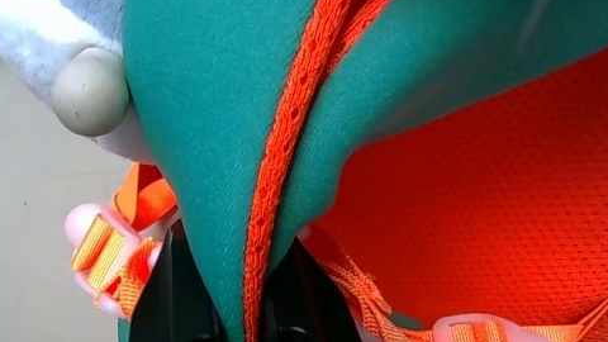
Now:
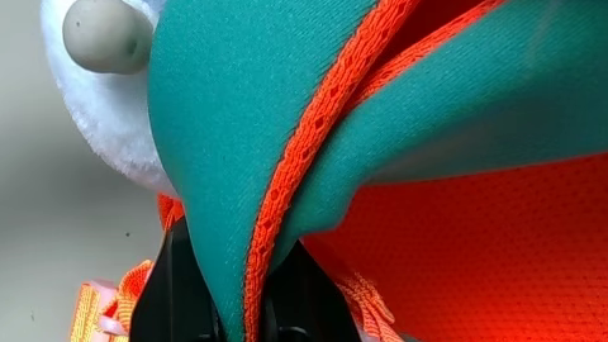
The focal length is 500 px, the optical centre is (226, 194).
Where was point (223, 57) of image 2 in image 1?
moved
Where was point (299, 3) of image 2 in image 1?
moved
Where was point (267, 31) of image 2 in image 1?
moved
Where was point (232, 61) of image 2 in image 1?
moved
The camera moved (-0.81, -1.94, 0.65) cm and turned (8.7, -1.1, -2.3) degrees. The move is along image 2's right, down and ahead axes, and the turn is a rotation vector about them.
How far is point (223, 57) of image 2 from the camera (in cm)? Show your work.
Match in image 1: it moved, so can't triangulate
Depth by eye ≈ 7.9 cm
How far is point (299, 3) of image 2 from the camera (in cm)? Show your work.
Match in image 1: it moved, so can't triangulate
Depth by eye ≈ 7.2 cm
